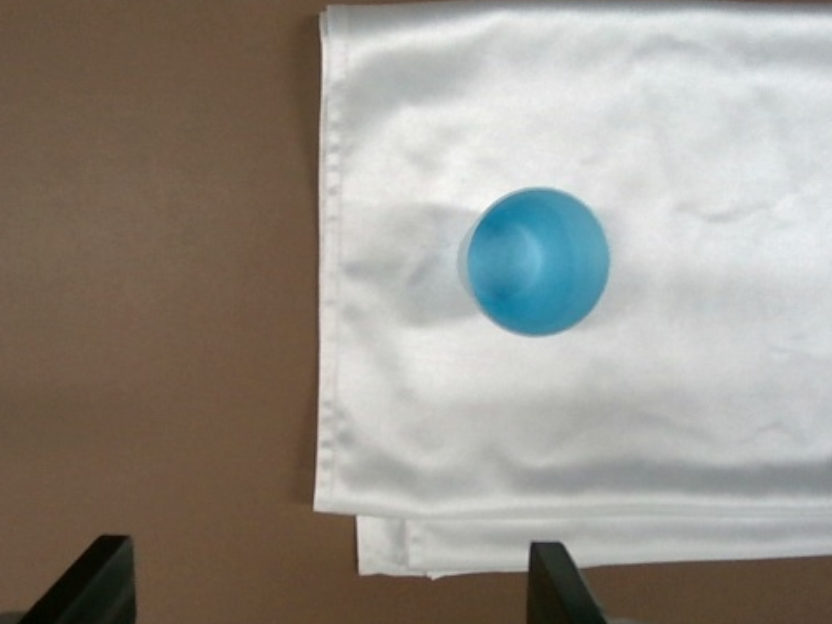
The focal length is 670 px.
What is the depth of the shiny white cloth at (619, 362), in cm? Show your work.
Actual span ~ 35.6 cm
Endpoints: (619, 2), (619, 562)
Apparent span = 562 - 2 = 560 px
Depth = focal length * actual span / apparent span = 670 * 35.6 / 560 = 42.6 cm
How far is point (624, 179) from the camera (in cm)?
42.6
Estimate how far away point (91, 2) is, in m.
0.405
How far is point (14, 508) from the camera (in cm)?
42.5
